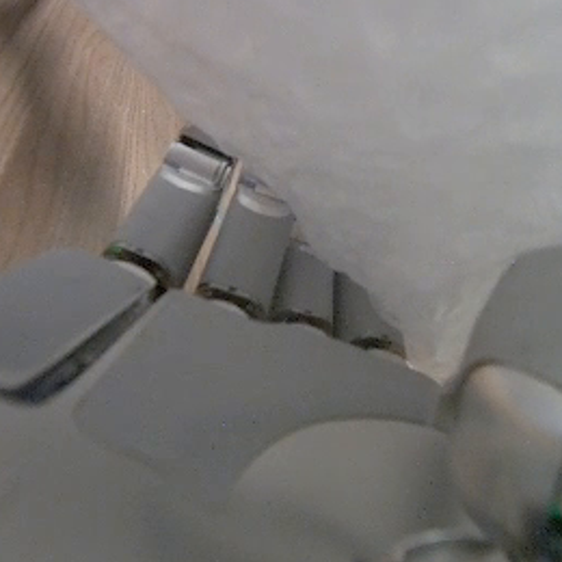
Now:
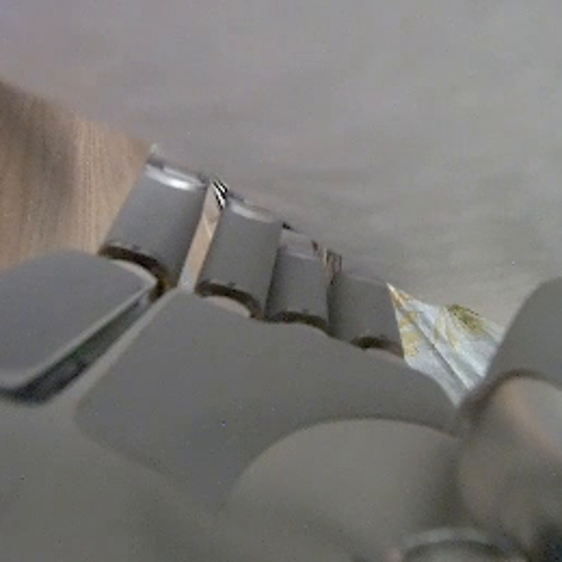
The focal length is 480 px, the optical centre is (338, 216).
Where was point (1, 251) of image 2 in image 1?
[26, 226]
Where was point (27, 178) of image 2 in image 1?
[63, 148]
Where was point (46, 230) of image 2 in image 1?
[78, 202]
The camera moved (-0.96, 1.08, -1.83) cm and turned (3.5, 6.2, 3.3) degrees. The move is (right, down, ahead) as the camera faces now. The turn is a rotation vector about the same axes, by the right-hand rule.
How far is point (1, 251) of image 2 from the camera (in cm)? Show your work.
Same point in image 1: (26, 226)
Lens distortion: small
Without the rotation = (26, 226) rotated by (-3.5, -6.2, -3.3) degrees = (-53, 279)
Parallax in x = -53 - 1 = -54 px
Pixels from centre = -53 - 338 = -391 px
Depth = (focal length * move right - pixels from centre * move ahead) / parallax = (480 * (-0.96) - (-391) * (-1.83)) / (-54) = (-460.8 - 715.53) / (-54) = -1176.33 / (-54) = 21.8 cm
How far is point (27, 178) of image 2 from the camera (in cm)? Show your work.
Same point in image 1: (63, 148)
Lens distortion: small
Without the rotation = (63, 148) rotated by (-3.5, -6.2, -3.3) degrees = (-12, 192)
Parallax in x = -12 - 27 = -39 px
Pixels from centre = -12 - 338 = -350 px
Depth = (focal length * move right - pixels from centre * move ahead) / parallax = (480 * (-0.96) - (-350) * (-1.83)) / (-39) = (-460.8 - 640.5) / (-39) = -1101.3 / (-39) = 28.2 cm
